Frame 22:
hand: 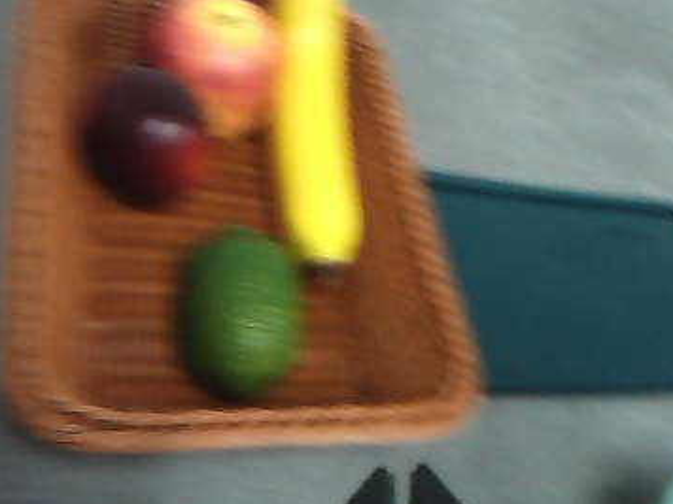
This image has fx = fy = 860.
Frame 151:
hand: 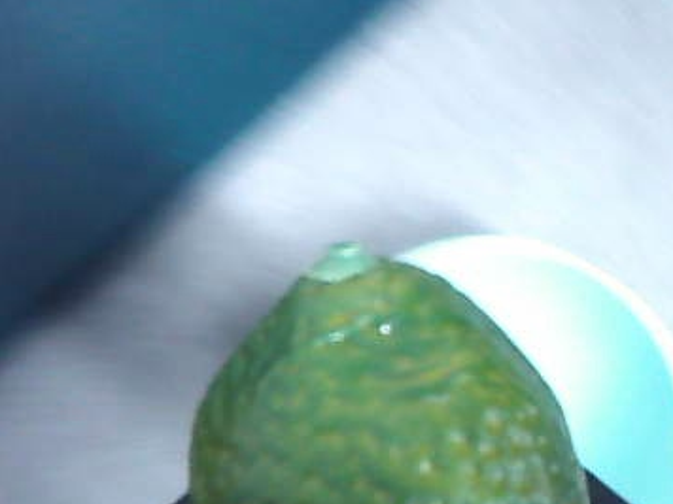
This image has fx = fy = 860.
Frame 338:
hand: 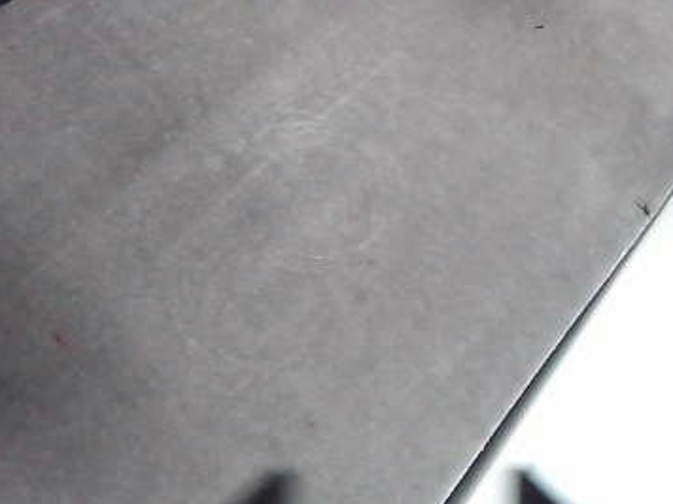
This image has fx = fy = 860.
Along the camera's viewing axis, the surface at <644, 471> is 0.366 m out.
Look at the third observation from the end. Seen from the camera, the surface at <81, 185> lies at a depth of 0.429 m.
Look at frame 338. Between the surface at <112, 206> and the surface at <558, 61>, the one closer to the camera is the surface at <112, 206>.
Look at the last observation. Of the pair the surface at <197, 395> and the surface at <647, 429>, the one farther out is the surface at <647, 429>.
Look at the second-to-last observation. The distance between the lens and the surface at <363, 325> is 0.095 m.
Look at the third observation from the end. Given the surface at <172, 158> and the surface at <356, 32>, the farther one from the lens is the surface at <356, 32>.
